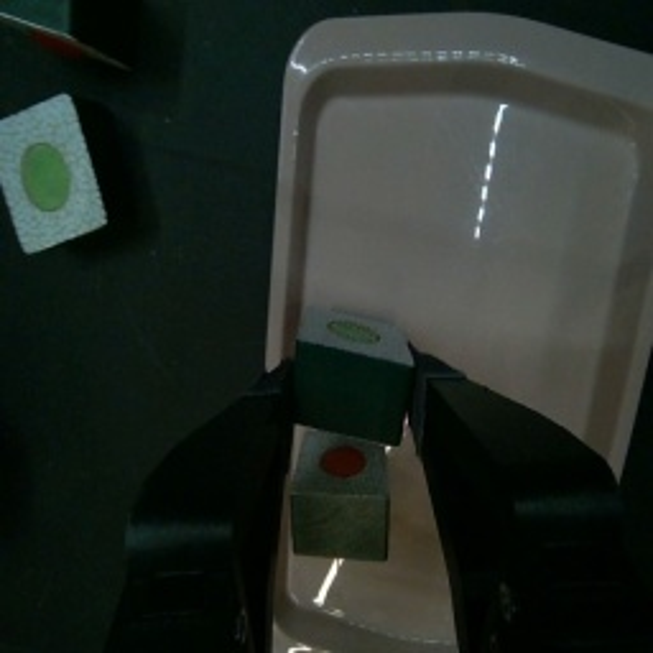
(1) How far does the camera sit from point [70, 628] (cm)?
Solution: 22.6 centimeters.
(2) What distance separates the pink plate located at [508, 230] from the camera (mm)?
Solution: 160 millimeters.
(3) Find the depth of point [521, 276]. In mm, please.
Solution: 163 millimeters.
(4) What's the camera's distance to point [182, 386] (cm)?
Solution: 19.0 centimeters.
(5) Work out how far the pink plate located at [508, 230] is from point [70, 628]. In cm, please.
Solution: 27.8 centimeters.
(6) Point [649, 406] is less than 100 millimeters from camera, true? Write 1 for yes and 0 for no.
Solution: 0
